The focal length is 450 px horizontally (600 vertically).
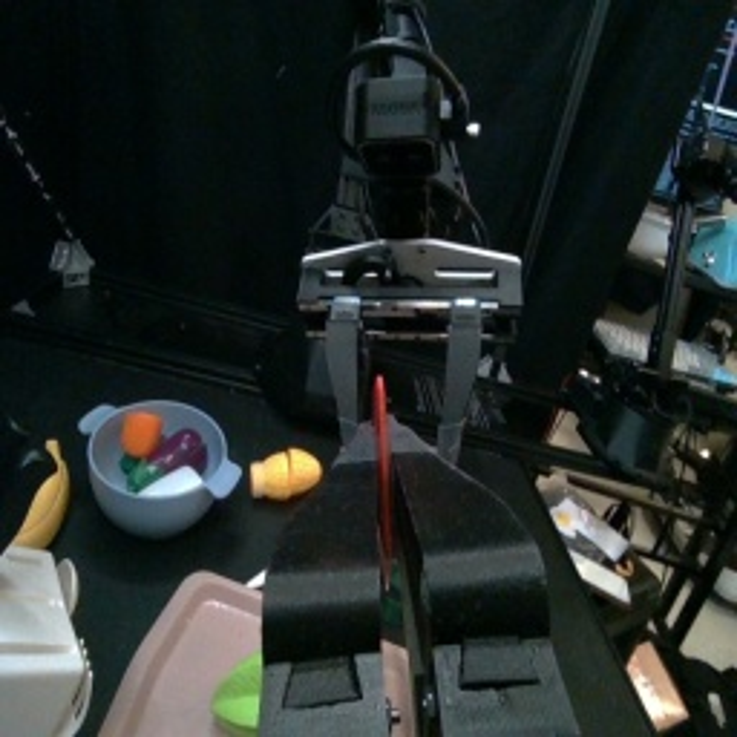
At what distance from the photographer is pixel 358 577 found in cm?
7.9

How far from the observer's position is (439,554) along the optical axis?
80mm

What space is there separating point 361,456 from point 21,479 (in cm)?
21.8

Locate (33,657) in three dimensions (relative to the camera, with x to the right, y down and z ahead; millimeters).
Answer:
(-168, 110, 228)

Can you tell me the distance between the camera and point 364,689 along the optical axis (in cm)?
7.4

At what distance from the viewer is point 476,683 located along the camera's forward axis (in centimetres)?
7.2

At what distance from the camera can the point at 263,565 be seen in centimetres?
48.9

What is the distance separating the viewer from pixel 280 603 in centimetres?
7.7

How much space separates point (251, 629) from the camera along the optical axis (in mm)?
423

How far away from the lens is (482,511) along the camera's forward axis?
8.8 centimetres

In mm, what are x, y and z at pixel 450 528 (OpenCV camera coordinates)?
(17, 22, 85)

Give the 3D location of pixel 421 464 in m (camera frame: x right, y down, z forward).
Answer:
(0.014, 0.016, 0.105)

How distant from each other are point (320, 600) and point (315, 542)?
1.1 cm

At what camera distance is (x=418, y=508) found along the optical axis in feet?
0.302
